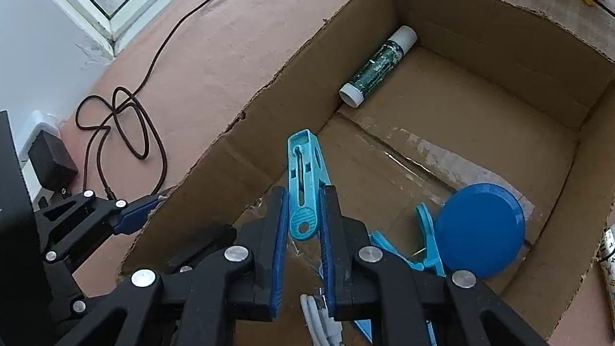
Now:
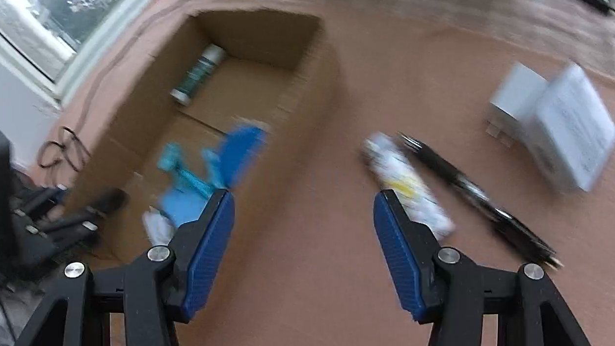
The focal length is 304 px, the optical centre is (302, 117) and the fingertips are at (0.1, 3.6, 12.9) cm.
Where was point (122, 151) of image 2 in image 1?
[243, 167]
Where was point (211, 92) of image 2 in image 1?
[395, 97]
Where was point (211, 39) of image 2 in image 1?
[399, 12]
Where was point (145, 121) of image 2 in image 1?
[288, 122]
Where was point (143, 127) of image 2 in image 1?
[283, 131]
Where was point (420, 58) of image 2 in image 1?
out of view
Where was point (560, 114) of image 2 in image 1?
out of view
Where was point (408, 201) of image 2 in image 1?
out of view
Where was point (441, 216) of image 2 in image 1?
out of view
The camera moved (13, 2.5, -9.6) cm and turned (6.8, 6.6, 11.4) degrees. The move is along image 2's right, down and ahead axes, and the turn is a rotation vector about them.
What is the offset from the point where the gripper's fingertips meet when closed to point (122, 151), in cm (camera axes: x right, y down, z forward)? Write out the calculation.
Match in image 1: (243, 167)
Lens distortion: too large to triangulate
Depth by eye ≈ 25.8 cm
Right of the camera ≈ -17.6 cm
Down from the camera ≈ 3.3 cm
From the fingertips = (right, down, depth) − fingertips = (-17.6, 3.3, 25.8) − (0.1, 3.6, 12.9) = (-17.7, -0.3, 12.9) cm
Would closing now pinch that exact spot? no
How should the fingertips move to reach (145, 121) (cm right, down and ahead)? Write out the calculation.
Match in image 1: (288, 122)
Lens distortion: too large to triangulate
Depth by eye ≈ 27.2 cm
Right of the camera ≈ -15.7 cm
Down from the camera ≈ 0.4 cm
From the fingertips = (right, down, depth) − fingertips = (-15.7, 0.4, 27.2) − (0.1, 3.6, 12.9) = (-15.8, -3.2, 14.3) cm
Would closing now pinch that exact spot? no
